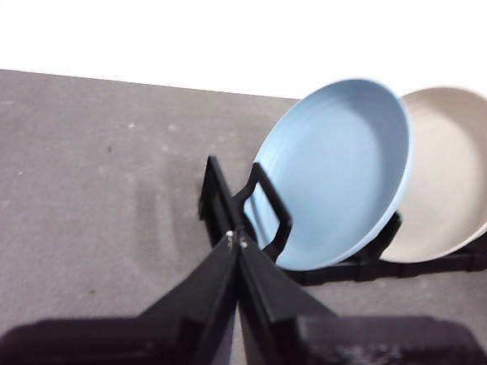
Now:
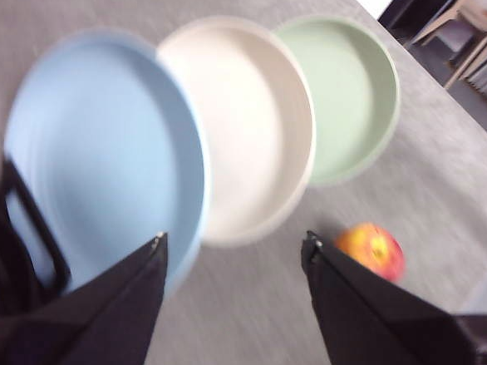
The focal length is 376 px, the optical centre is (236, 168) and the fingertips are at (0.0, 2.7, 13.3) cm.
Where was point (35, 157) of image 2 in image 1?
[274, 164]
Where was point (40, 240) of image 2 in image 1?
[273, 210]
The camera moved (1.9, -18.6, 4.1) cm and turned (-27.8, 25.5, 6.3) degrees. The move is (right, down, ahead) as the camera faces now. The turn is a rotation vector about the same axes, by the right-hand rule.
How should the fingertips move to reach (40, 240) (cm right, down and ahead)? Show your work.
Same point in image 1: (273, 210)
Lens distortion: small
Without the rotation = (273, 210) rotated by (27.8, -25.5, -6.3) degrees = (87, 20)
Disparity in y = 20 - 240 = -220 px
Pixels from centre = 20 - 168 = -148 px
Depth = (focal length * move down - pixels from centre * move ahead) / disparity = (376 * (-18.6) - (-148) * 4.1) / (-220) = (-6993.6 - (-606.8)) / (-220) = -6386.8 / (-220) = 29.0 cm
Right of the camera = (x - centre x) * depth / focal length = (40 - 236) * 29.0 / 376 = -15.1 cm
Down from the camera = (y - centre y) * depth / focal length = (240 - 168) * 29.0 / 376 = 5.6 cm
From the fingertips = (right, down, depth) - fingertips = (-15.1, 5.6, 29.0) - (0.0, 2.7, 13.3) = (-15.1, 2.9, 15.7) cm
Is that point where the fingertips would close? no
